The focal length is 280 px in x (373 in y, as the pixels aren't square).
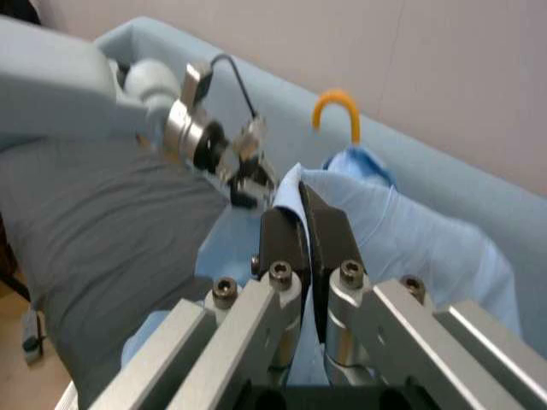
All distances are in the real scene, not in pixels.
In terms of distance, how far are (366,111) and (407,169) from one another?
0.21m

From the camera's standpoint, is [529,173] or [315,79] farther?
[315,79]

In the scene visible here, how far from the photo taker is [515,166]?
1.975ft

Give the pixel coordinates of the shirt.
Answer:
[410, 247]

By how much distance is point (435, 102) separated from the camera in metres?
0.68

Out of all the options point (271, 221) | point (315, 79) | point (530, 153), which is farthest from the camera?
point (315, 79)

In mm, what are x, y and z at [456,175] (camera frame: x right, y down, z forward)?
(407, -50, 602)

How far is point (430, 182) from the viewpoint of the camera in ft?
2.04

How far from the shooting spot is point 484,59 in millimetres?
595

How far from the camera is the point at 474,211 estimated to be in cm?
57.0

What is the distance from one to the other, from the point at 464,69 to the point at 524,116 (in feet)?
0.45

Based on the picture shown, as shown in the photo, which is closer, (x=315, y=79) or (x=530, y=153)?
(x=530, y=153)

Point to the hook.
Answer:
(355, 125)

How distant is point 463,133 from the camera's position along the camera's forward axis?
654 millimetres

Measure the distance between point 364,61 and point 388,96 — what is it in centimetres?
9.8

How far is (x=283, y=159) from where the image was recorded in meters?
0.88

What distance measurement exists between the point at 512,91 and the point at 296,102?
0.49m

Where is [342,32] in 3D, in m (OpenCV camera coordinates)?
(0.202, -0.371, 0.785)

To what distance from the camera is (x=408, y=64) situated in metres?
0.70
